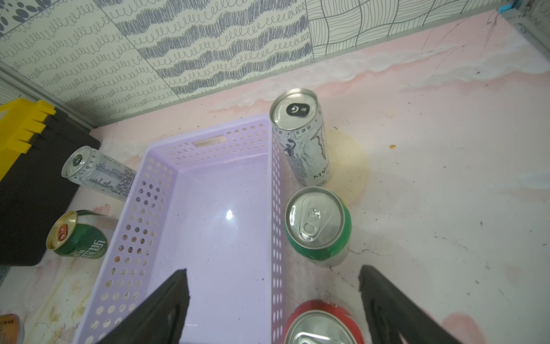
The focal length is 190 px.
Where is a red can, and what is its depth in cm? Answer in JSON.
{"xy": [322, 321], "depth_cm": 14.3}
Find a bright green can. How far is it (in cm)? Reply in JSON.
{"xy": [316, 226], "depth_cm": 17.4}
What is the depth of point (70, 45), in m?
0.476
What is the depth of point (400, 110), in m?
0.326
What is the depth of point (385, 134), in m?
0.315
